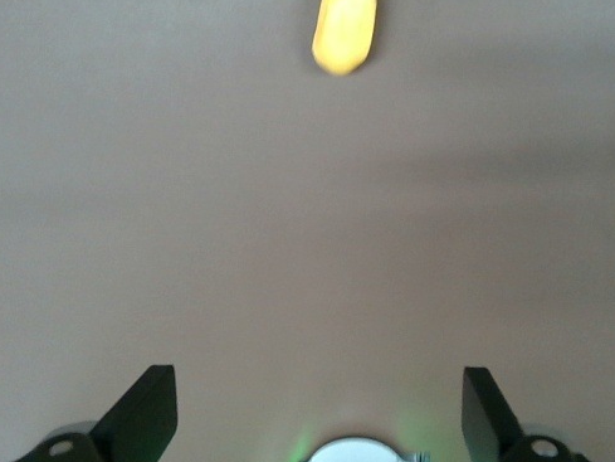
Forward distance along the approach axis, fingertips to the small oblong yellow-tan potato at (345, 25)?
30.5cm
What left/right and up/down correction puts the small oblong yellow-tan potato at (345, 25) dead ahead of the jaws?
right 0.5cm; up 21.0cm
